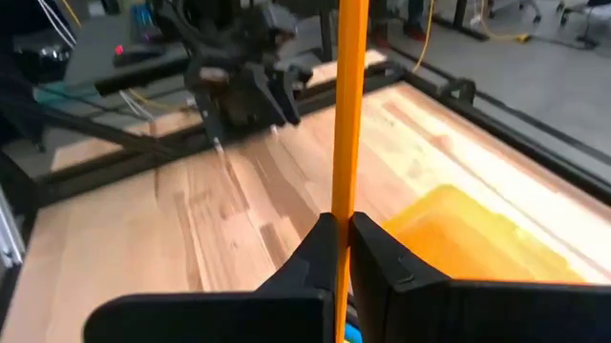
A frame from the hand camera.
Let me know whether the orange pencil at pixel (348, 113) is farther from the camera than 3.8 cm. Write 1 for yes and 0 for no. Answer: 1
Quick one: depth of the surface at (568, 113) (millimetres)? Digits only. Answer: 1908
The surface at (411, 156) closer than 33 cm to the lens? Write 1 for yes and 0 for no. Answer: 0
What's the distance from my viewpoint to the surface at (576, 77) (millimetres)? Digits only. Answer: 2201
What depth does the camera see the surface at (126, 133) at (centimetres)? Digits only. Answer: 51.2
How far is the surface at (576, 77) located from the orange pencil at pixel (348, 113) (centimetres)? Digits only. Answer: 291.7
